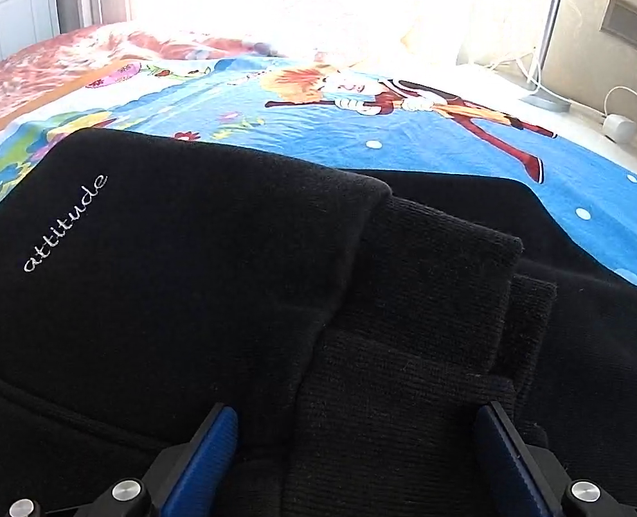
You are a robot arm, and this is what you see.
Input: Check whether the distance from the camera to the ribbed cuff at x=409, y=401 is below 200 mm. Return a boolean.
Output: true
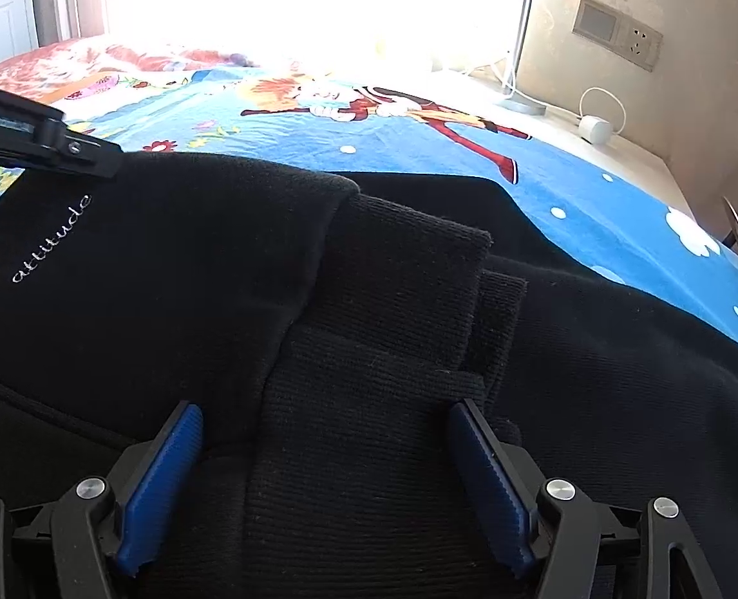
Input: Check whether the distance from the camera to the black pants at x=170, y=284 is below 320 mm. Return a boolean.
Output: true
